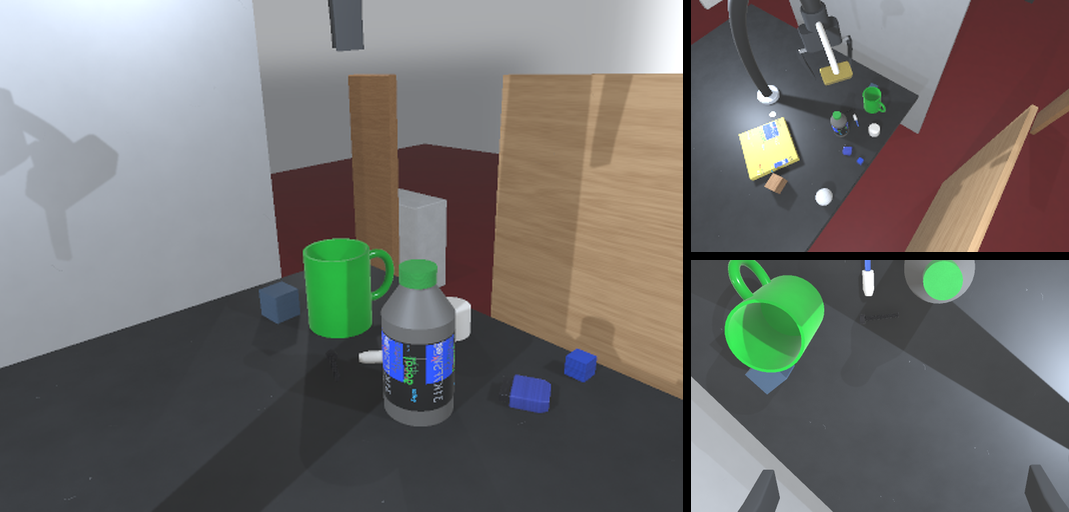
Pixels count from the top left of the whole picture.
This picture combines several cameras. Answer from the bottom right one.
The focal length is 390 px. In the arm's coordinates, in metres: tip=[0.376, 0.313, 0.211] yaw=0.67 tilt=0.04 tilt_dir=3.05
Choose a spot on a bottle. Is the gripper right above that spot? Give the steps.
Bottle: at (938, 263)
Where the gripper would land: (907, 293)
Offset right in the image ≈ 0.024 m
Offset up in the image ≈ 0.060 m
Image right, in the arm's axes = (cos(yaw), sin(yaw)) = (cos(0.67), sin(0.67)) = (0.784, 0.621)
Image up, in the arm's axes = (-sin(yaw), cos(yaw)) = (-0.621, 0.784)
Move = offset right × image right + offset up × image up = 0.024 × (0.784, 0.621) + 0.060 × (-0.621, 0.784) = (-0.018, 0.062) m
Goal = tip + move = (0.376, 0.313) + (-0.018, 0.062) = (0.358, 0.375) m
Distance to move = √((-0.018)² + 0.062²) = 0.065 m
Lined up (within 0.02 m)? 0.065 ≥ 0.02, so no
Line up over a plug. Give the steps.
Plug: at (867, 271)
Where the gripper would land: (907, 293)
Offset right in the image ≈ -0.042 m
Offset up in the image ≈ 0.027 m
Image right, in the arm's axes = (cos(yaw), sin(yaw)) = (cos(0.67), sin(0.67)) = (0.784, 0.621)
Image up, in the arm's axes = (-sin(yaw), cos(yaw)) = (-0.621, 0.784)
Move = offset right × image right + offset up × image up = -0.042 × (0.784, 0.621) + 0.027 × (-0.621, 0.784) = (-0.050, -0.005) m
Goal = tip + move = (0.376, 0.313) + (-0.050, -0.005) = (0.326, 0.308) m
Distance to move = √((-0.050)² + (-0.005)²) = 0.050 m
Lined up already (within 0.02 m)? 0.050 ≥ 0.02, so no
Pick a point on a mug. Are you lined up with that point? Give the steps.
Mug: at (768, 324)
Where the gripper would land: (907, 293)
Offset right in the image ≈ -0.158 m
Offset up in the image ≈ -0.035 m
Image right, in the arm's axes = (cos(yaw), sin(yaw)) = (cos(0.67), sin(0.67)) = (0.784, 0.621)
Image up, in the arm's axes = (-sin(yaw), cos(yaw)) = (-0.621, 0.784)
Move = offset right × image right + offset up × image up = -0.158 × (0.784, 0.621) + (-0.035) × (-0.621, 0.784) = (-0.102, -0.126) m
Goal = tip + move = (0.376, 0.313) + (-0.102, -0.126) = (0.274, 0.187) m
Distance to move = √((-0.102)² + (-0.126)²) = 0.162 m
Lined up (within 0.02 m)? 0.162 ≥ 0.02, so no
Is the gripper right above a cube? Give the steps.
Cube: at (768, 378)
Where the gripper would land: (907, 293)
Offset right in the image ≈ -0.157 m
Offset up in the image ≈ -0.089 m
Image right, in the arm's axes = (cos(yaw), sin(yaw)) = (cos(0.67), sin(0.67)) = (0.784, 0.621)
Image up, in the arm's axes = (-sin(yaw), cos(yaw)) = (-0.621, 0.784)
Move = offset right × image right + offset up × image up = -0.157 × (0.784, 0.621) + (-0.089) × (-0.621, 0.784) = (-0.068, -0.167) m
Goal = tip + move = (0.376, 0.313) + (-0.068, -0.167) = (0.308, 0.146) m
Distance to move = √((-0.068)² + (-0.167)²) = 0.180 m
Lined up (within 0.02 m)? 0.180 ≥ 0.02, so no
